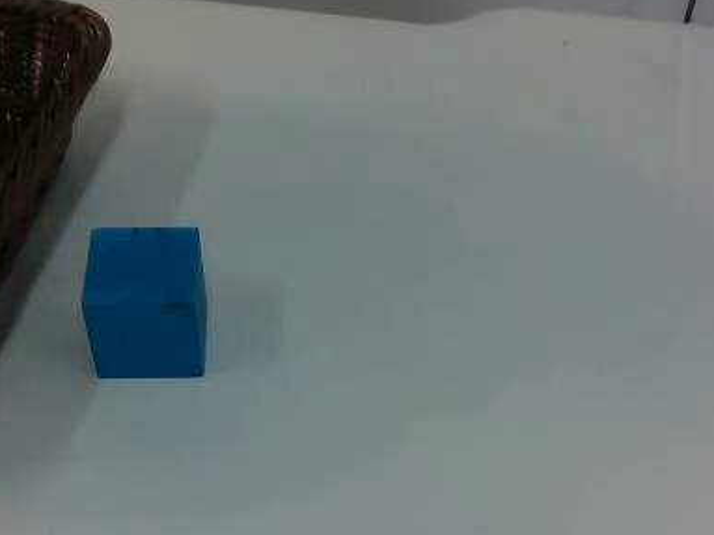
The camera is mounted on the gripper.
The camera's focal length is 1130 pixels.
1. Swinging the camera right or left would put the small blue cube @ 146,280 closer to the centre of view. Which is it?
left
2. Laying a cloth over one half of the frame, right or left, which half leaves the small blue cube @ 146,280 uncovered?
right
